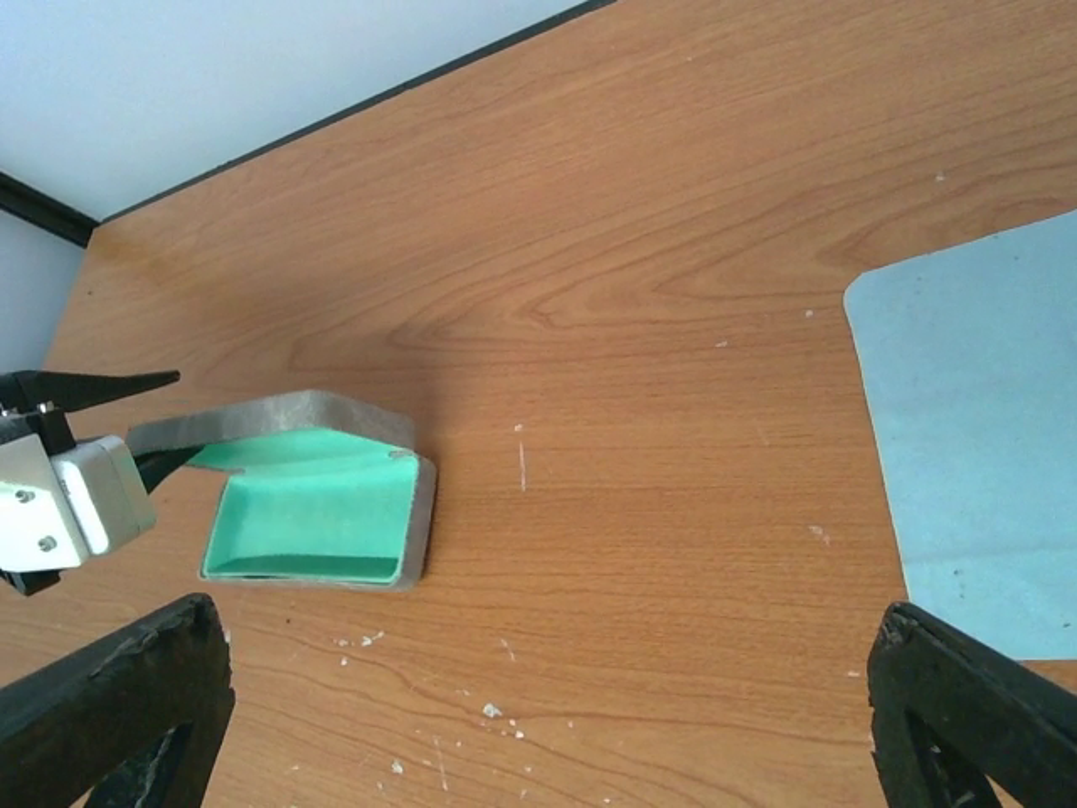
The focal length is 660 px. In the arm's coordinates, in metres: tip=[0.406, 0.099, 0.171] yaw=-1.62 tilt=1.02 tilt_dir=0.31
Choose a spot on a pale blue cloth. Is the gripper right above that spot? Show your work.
Pale blue cloth: at (985, 438)
Going straight down, the gripper lands at: (791, 671)
Error right in the image ≈ 0.073 m
Error up in the image ≈ 0.068 m
Image right, in the arm's axes = (cos(yaw), sin(yaw)) = (cos(-1.62), sin(-1.62)) = (-0.049, -0.999)
Image up, in the arm's axes = (-sin(yaw), cos(yaw)) = (0.999, -0.049)
Move = error right × image right + error up × image up = 0.073 × (-0.049, -0.999) + 0.068 × (0.999, -0.049) = (0.064, -0.076) m
Goal = tip + move = (0.406, 0.099) + (0.064, -0.076) = (0.470, 0.023) m
Distance to move = √(0.064² + (-0.076)²) = 0.099 m
Lined up (within 0.02 m)? 0.099 ≥ 0.02, so no
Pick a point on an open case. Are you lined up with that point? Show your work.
Open case: at (322, 507)
Going straight down, the gripper lands at: (791, 671)
Error right in the image ≈ -0.240 m
Error up in the image ≈ 0.092 m
Image right, in the arm's axes = (cos(yaw), sin(yaw)) = (cos(-1.62), sin(-1.62)) = (-0.049, -0.999)
Image up, in the arm's axes = (-sin(yaw), cos(yaw)) = (0.999, -0.049)
Move = error right × image right + error up × image up = -0.240 × (-0.049, -0.999) + 0.092 × (0.999, -0.049) = (0.104, 0.235) m
Goal = tip + move = (0.406, 0.099) + (0.104, 0.235) = (0.510, 0.334) m
Distance to move = √(0.104² + 0.235²) = 0.257 m
Lined up (within 0.02 m)? 0.257 ≥ 0.02, so no
